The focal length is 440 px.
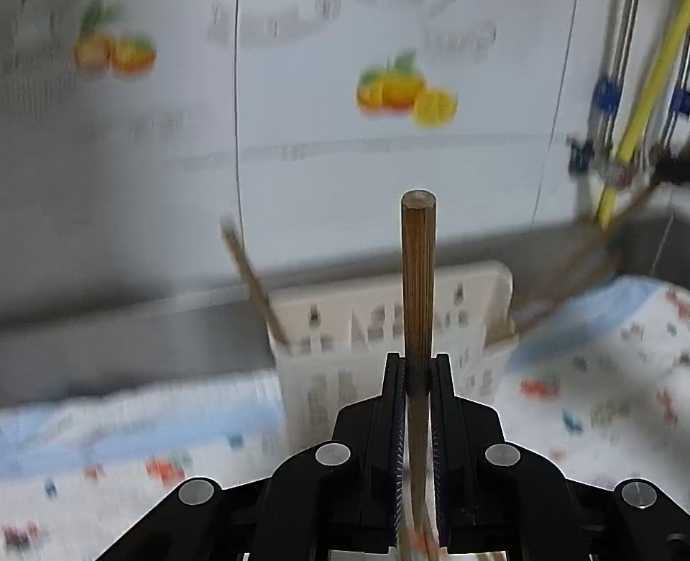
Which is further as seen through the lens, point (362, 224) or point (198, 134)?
point (362, 224)

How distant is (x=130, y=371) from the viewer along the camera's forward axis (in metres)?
0.378

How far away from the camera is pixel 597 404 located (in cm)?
40.2

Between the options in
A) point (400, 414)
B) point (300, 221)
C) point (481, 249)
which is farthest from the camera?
point (481, 249)

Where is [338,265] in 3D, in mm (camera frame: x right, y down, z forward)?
(-6, -15, 429)

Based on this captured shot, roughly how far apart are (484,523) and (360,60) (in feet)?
1.116

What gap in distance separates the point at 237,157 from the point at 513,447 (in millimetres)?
316

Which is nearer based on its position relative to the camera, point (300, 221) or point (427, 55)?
point (427, 55)

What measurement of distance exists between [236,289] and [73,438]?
22.8 centimetres

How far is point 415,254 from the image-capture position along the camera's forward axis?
10.1cm

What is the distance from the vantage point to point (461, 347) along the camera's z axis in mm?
309

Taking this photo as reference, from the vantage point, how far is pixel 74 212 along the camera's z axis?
1.026ft

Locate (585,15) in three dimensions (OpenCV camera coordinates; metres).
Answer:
(0.243, -0.280, 0.354)

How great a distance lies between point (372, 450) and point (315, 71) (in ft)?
1.012

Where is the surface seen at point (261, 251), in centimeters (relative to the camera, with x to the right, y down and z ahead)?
(-7.5, -2.6, 39.5)

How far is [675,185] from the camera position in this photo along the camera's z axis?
0.162m

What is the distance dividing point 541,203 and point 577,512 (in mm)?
480

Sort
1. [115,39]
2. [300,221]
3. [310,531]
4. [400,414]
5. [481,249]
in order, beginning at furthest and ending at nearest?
[481,249], [300,221], [115,39], [400,414], [310,531]

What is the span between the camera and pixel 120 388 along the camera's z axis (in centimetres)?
38.3

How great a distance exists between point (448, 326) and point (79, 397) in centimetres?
36.1

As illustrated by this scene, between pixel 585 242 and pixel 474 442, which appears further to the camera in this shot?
pixel 585 242

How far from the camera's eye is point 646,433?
0.361 meters

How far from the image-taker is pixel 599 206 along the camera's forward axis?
51.4 cm
